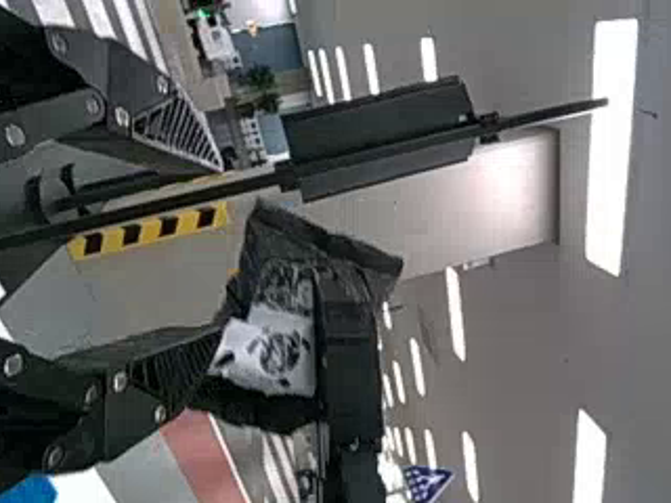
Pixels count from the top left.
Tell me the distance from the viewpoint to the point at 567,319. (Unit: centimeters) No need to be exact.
Around 286 centimeters.

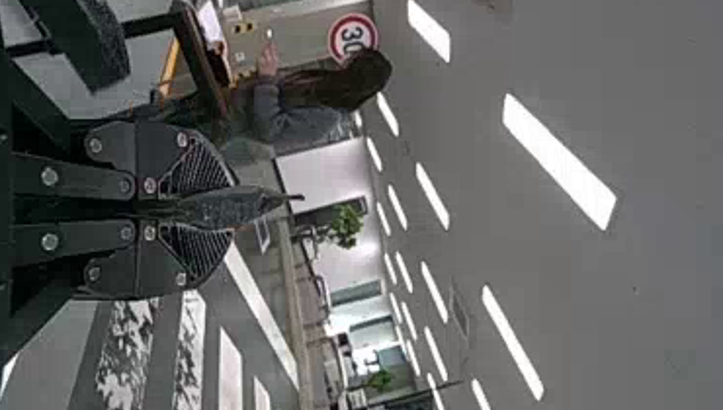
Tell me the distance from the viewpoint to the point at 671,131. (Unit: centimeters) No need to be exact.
Around 187 centimeters.

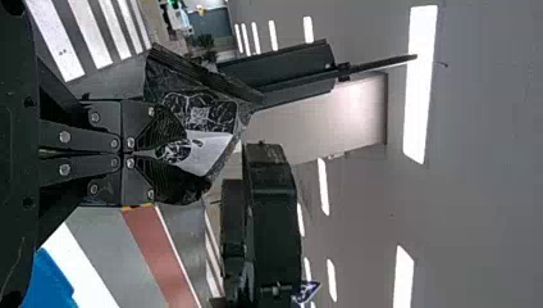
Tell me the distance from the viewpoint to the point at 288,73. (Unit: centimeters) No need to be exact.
Around 167 centimeters.

